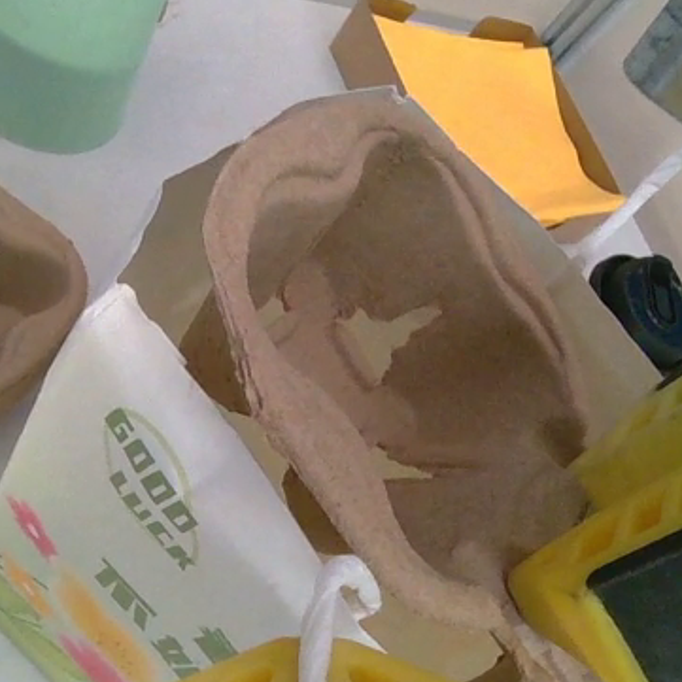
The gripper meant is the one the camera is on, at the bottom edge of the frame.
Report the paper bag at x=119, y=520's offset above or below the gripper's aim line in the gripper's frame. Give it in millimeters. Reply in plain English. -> The gripper's vertical error to the paper bag at x=119, y=520, expressed in its own frame, is 27 millimetres down.
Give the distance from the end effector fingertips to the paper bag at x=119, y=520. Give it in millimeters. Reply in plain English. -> Measured from the fingertips, the paper bag at x=119, y=520 is 90 millimetres away.
